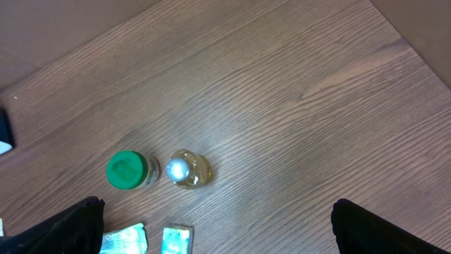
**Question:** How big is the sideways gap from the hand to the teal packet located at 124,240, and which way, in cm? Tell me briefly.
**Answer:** Roughly 18.5 centimeters left.

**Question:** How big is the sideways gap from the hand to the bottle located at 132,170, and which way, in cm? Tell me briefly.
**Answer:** Roughly 15.6 centimeters left.

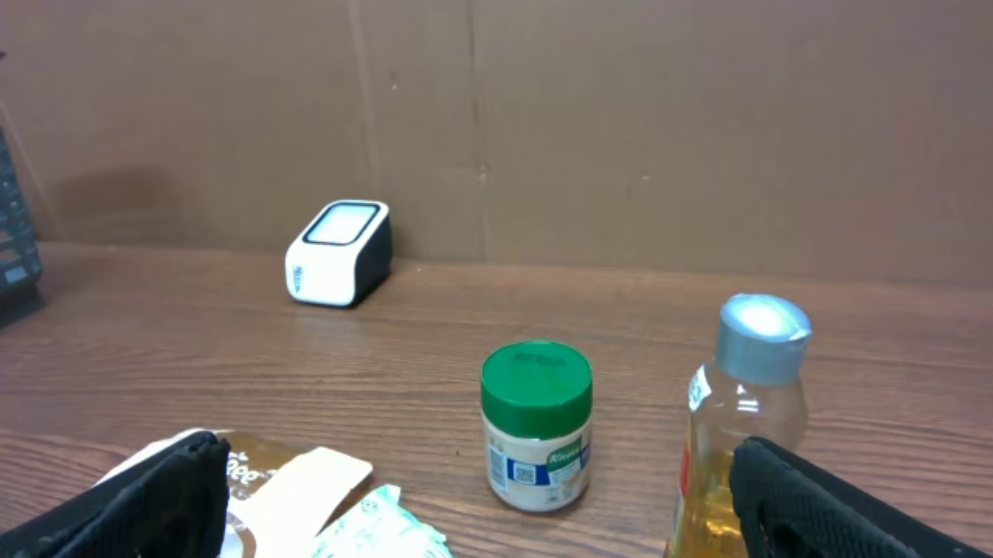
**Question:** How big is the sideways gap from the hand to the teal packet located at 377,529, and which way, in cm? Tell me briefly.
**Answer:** Roughly 6.2 centimeters left.

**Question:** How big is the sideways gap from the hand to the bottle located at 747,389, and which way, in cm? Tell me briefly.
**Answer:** Roughly 9.6 centimeters right.

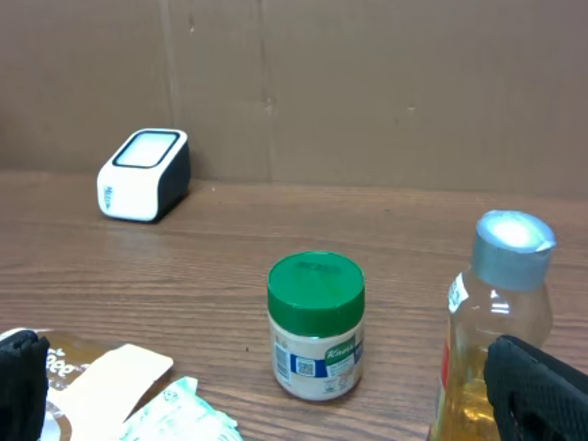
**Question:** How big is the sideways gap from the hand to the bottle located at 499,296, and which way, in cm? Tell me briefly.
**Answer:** Roughly 9.6 centimeters right.

